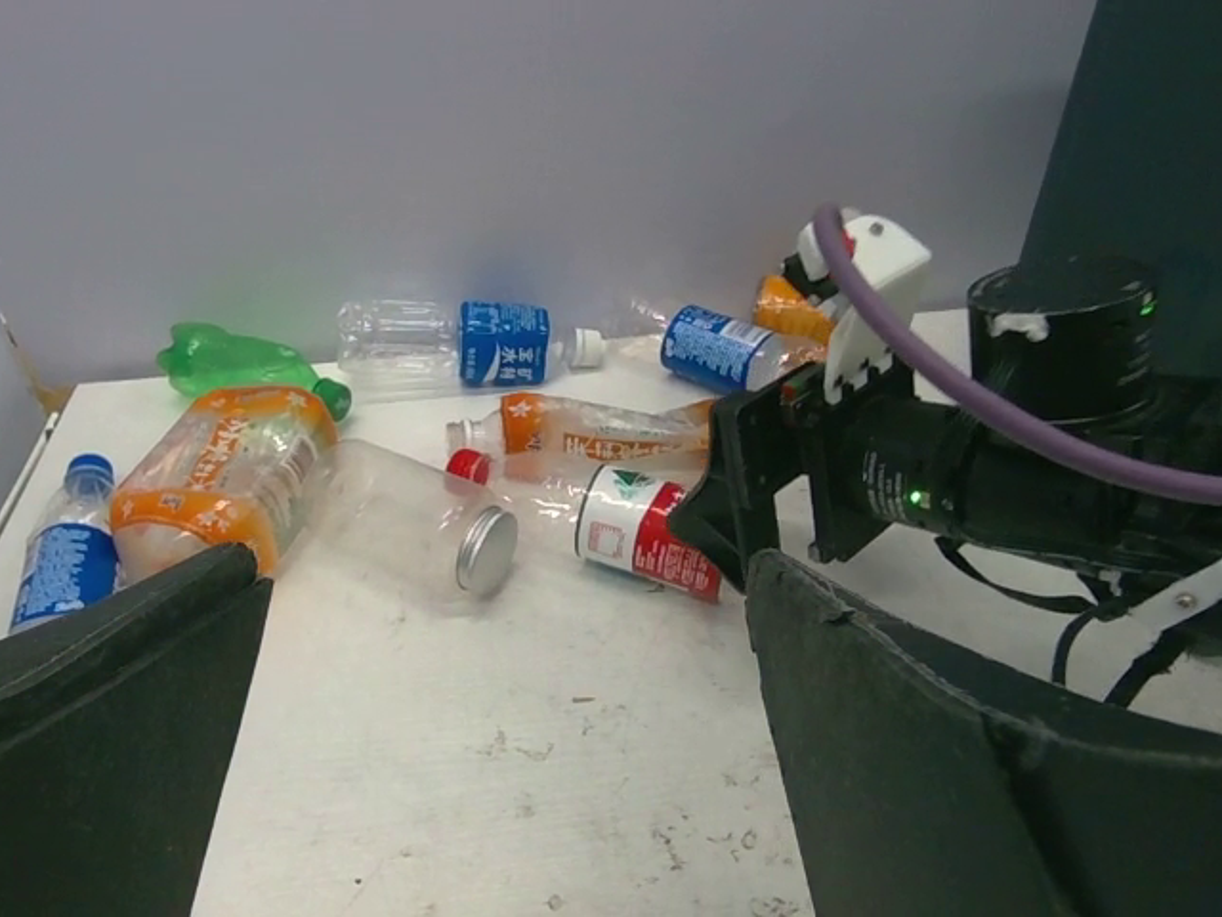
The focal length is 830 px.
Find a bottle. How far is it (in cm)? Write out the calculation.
Pixel: (69, 574)
Edge pixels: (32, 538), (117, 557)
Size in pixels = √((117 - 32)² + (557 - 538)²) = 87 px
Real size ≈ 5.3 cm
Distance = focal length · real size / size in pixels = 830 · 5.3 / 87 = 50.6 cm
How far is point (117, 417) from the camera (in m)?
0.670
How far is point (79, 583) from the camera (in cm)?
47.3
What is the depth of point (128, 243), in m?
0.630
